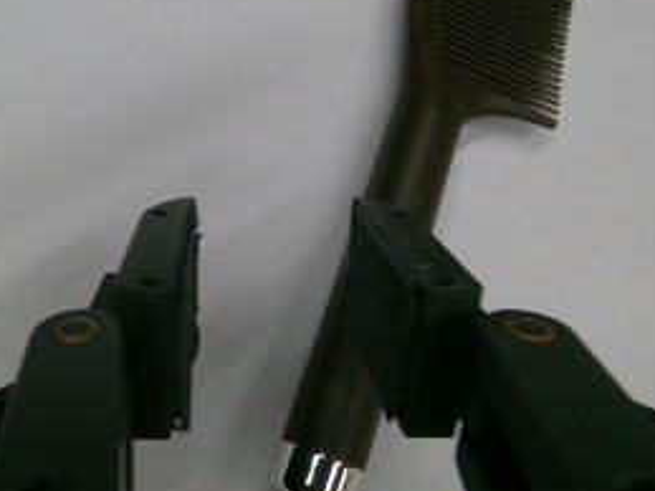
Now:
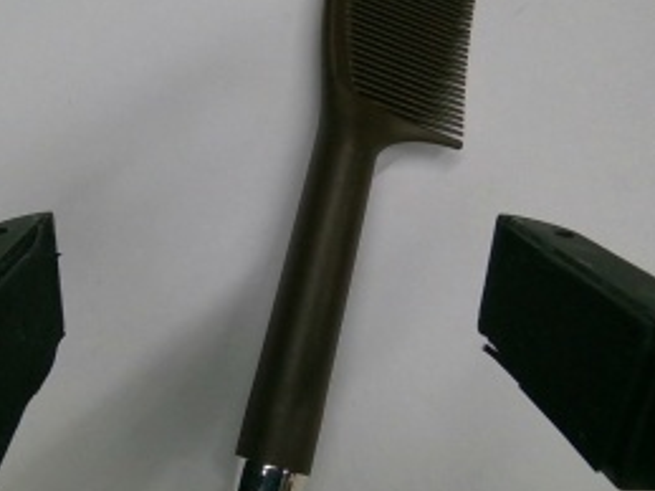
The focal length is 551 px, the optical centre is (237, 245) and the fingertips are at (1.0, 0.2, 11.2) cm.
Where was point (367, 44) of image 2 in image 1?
[459, 6]
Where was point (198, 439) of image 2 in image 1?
[240, 418]
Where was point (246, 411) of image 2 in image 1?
[297, 392]
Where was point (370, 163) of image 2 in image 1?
[454, 134]
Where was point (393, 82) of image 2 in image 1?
[484, 50]
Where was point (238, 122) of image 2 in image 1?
[310, 81]
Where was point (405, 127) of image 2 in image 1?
[496, 99]
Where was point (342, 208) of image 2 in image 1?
[422, 177]
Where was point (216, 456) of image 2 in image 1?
[258, 439]
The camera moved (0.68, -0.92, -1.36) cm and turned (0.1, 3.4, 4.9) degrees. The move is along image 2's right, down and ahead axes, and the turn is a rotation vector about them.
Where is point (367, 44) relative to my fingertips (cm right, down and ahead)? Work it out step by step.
Same point in image 1: (459, 6)
Lens distortion: small
Without the rotation = (459, 6) rotated by (-0.1, -3.4, -4.9) degrees = (401, -4)
Parallax in y = -4 - 44 = -48 px
Pixels from centre = -4 - 245 = -249 px
Depth = (focal length * move down - pixels from centre * move ahead) / parallax = (551 * (-0.92) - (-249) * (-1.36)) / (-48) = (-506.92 - 338.64) / (-48) = -845.56 / (-48) = 17.6 cm
Right of the camera = (x - centre x) * depth / focal length = (367 - 237) * 17.6 / 551 = 4.2 cm
Down from the camera = (y - centre y) * depth / focal length = (44 - 245) * 17.6 / 551 = -6.4 cm
From the fingertips = (right, down, depth) - fingertips = (4.2, -6.4, 17.6) - (1.0, 0.2, 11.2) = (3.2, -6.6, 6.4) cm
Would the fingertips close on that exact spot? no
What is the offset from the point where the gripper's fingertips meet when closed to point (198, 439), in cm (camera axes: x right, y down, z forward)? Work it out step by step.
Same point in image 1: (240, 418)
Lens distortion: small
Without the rotation = (240, 418) rotated by (-0.1, -3.4, -4.9) degrees = (222, 420)
Parallax in x = 222 - 198 = 24 px
Pixels from centre = 222 - 237 = -15 px
Depth = (focal length * move right - pixels from centre * move ahead) / parallax = (551 * 0.68 - (-15) * (-1.36)) / 24 = (374.68 - 20.4) / 24 = 354.28 / 24 = 14.8 cm
Right of the camera = (x - centre x) * depth / focal length = (198 - 237) * 14.8 / 551 = -1.0 cm
Down from the camera = (y - centre y) * depth / focal length = (439 - 245) * 14.8 / 551 = 5.2 cm
From the fingertips = (right, down, depth) - fingertips = (-1.0, 5.2, 14.8) - (1.0, 0.2, 11.2) = (-2.0, 5.0, 3.6) cm
Would the fingertips close on that exact spot? no
